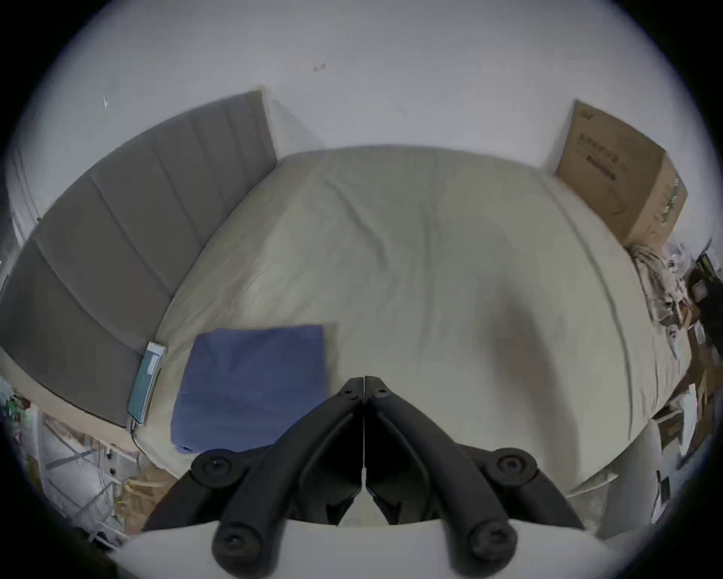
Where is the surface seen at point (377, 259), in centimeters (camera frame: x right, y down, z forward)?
(2.9, -5.4, 37.5)

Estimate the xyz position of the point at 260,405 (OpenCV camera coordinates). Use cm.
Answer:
(-13.1, 14.9, 23.2)

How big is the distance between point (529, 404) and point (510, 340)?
100 mm

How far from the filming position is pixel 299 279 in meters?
0.36

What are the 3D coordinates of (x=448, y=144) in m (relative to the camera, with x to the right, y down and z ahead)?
(0.403, -0.678, 0.791)

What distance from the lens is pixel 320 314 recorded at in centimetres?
31.6

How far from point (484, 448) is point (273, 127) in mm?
1240

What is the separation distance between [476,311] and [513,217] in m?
0.35

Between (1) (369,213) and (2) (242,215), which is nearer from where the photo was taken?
(1) (369,213)

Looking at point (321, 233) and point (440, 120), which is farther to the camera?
point (440, 120)

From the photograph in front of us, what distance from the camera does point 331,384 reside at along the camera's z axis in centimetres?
25.1

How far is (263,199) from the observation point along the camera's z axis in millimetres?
578

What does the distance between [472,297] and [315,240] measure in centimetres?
31.3

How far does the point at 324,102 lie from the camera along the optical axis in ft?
2.22

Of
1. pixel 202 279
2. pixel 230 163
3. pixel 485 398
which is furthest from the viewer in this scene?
pixel 230 163

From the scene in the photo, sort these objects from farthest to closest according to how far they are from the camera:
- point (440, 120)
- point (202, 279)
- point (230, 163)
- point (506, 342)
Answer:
point (440, 120)
point (230, 163)
point (202, 279)
point (506, 342)

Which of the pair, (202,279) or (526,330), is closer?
(526,330)

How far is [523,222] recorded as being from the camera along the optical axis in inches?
17.27

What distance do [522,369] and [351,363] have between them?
245 millimetres

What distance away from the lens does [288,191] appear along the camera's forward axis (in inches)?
23.00

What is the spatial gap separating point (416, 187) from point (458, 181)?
6.20 inches

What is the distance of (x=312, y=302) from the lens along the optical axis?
330mm

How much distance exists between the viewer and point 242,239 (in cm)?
45.9
